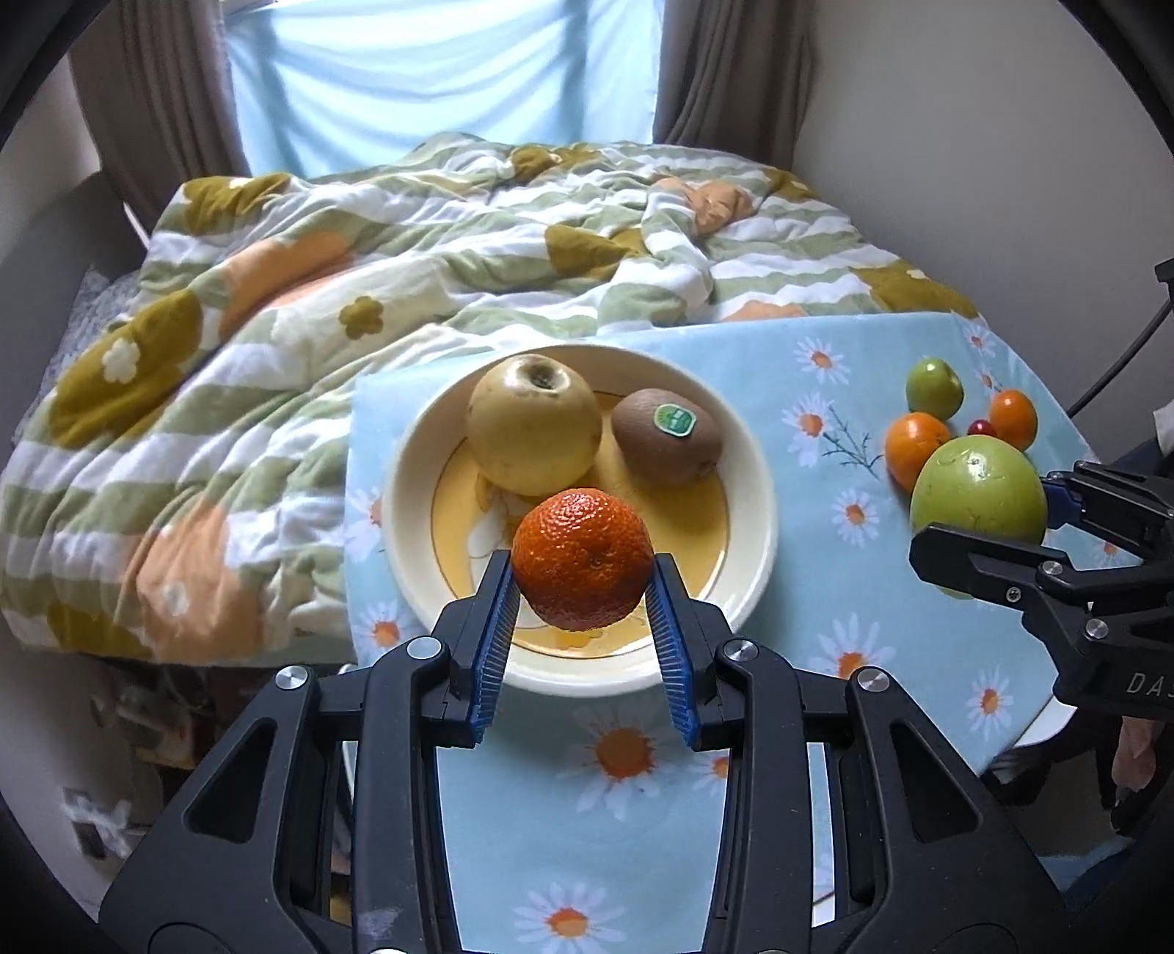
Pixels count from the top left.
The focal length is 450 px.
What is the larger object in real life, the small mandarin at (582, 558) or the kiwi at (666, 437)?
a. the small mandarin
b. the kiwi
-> b.
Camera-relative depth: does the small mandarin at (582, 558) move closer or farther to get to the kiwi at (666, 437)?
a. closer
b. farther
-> b.
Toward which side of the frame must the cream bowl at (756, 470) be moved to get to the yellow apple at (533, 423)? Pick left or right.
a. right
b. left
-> b.
